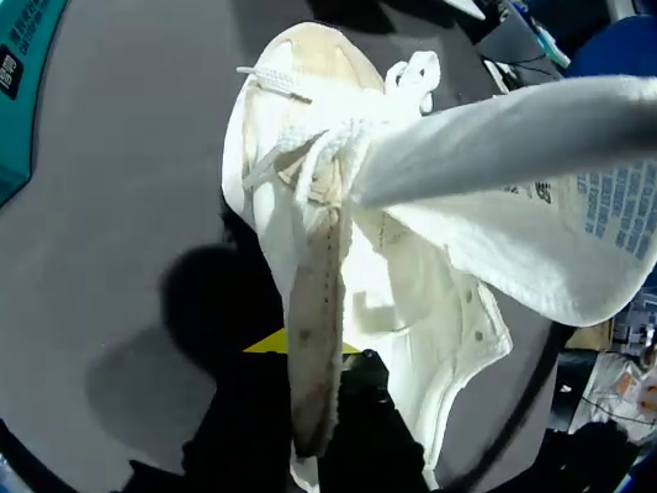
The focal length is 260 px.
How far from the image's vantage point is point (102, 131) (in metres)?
0.14

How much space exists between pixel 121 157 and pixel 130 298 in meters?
0.11

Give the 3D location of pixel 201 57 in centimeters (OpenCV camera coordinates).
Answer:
(-11.4, -17.1, 17.0)

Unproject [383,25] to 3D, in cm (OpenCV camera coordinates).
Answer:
(7.3, -26.6, 22.7)

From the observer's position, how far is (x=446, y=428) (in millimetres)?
233

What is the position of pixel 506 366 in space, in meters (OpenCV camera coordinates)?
(0.238, 0.163, 0.261)

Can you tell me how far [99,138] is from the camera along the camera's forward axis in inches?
5.63

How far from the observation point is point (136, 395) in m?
0.15

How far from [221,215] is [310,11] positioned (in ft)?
0.81

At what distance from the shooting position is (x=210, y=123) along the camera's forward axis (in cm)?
17.3

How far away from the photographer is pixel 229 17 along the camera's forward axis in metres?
0.18

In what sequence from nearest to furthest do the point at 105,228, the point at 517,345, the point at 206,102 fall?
the point at 105,228
the point at 206,102
the point at 517,345

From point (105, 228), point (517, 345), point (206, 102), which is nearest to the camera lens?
point (105, 228)

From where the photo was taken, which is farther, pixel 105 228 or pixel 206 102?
pixel 206 102

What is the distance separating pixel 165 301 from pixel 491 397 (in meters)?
0.39

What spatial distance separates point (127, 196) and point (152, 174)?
27mm

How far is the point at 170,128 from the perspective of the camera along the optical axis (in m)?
0.16

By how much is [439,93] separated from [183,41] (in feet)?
0.92

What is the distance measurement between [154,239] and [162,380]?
0.370 ft

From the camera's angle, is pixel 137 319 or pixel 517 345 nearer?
pixel 137 319

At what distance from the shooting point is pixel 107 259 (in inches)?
5.81

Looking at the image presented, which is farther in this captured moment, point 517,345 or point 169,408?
point 517,345

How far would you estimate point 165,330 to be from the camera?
16.1 centimetres
